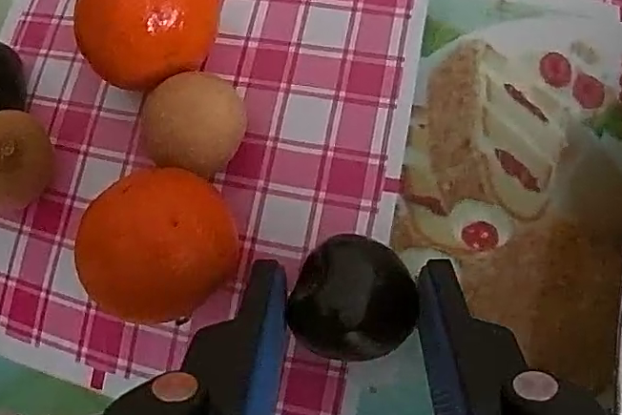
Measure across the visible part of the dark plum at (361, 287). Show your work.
Actual size ≈ 2.7 cm
Opposite edges: (331, 360), (381, 243)
Apparent size = √((381 − 331)² + (360 − 243)²) = 127 px
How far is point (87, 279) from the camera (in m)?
0.114
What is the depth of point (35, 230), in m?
0.142
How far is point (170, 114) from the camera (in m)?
0.129
